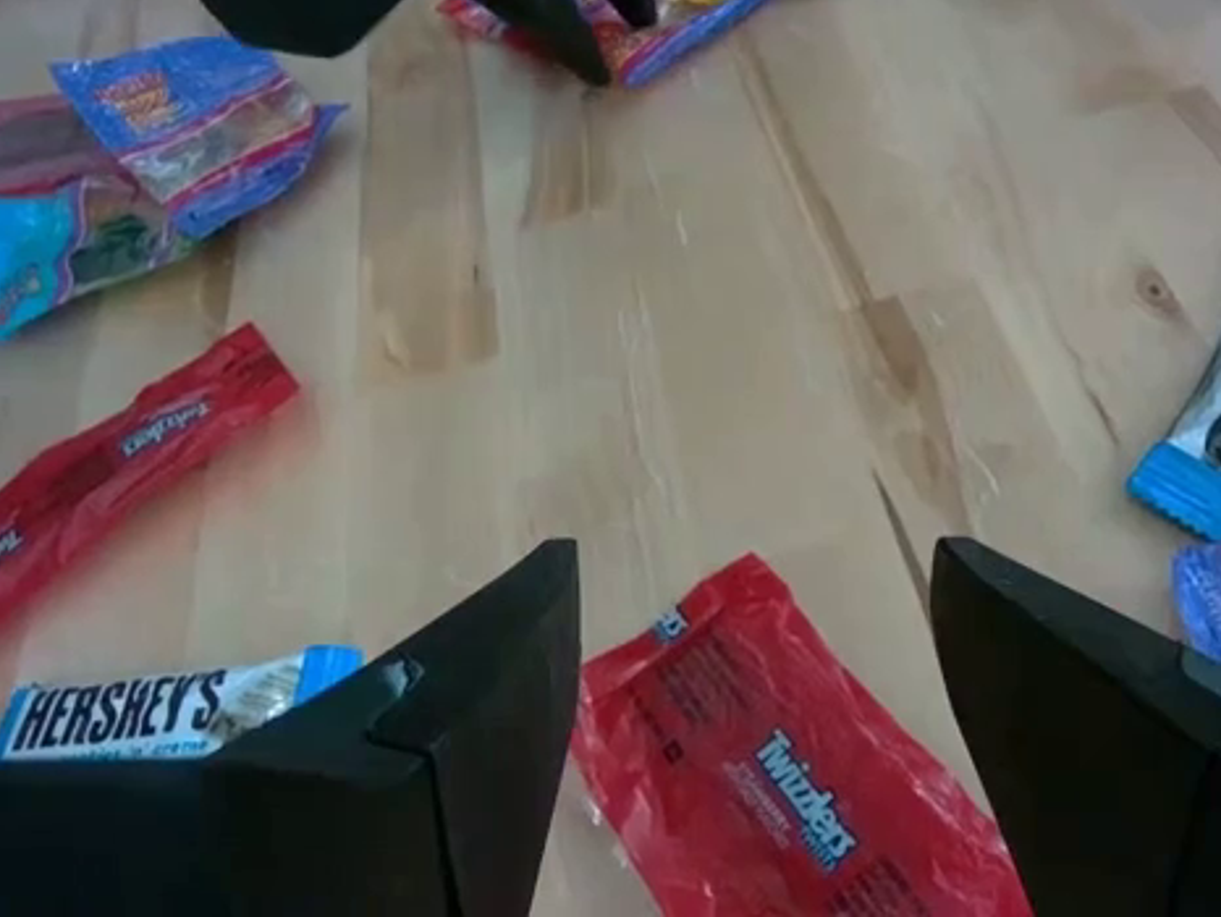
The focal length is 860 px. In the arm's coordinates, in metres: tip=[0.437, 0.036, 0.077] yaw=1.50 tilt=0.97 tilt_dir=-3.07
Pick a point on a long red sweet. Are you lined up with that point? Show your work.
Long red sweet: pixel (100, 486)
Going straight down, the gripper lands at: (827, 737)
Offset right in the picture ≈ -0.188 m
Offset up in the picture ≈ 0.071 m
Picture right, in the arm's axes = (cos(yaw), sin(yaw)) = (cos(1.50), sin(1.50)) = (0.071, 0.997)
Picture up, in the arm's axes = (-sin(yaw), cos(yaw)) = (-0.997, 0.071)
Move = offset right · picture right + offset up · picture up = -0.188 · (0.071, 0.997) + 0.071 · (-0.997, 0.071) = (-0.084, -0.182) m
Target = tip + move = (0.437, 0.036) + (-0.084, -0.182) = (0.353, -0.146) m
Length of the move = √((-0.084)² + (-0.182)²) = 0.200 m
Lined up (within 0.02 m)? 0.200 ≥ 0.02, so no
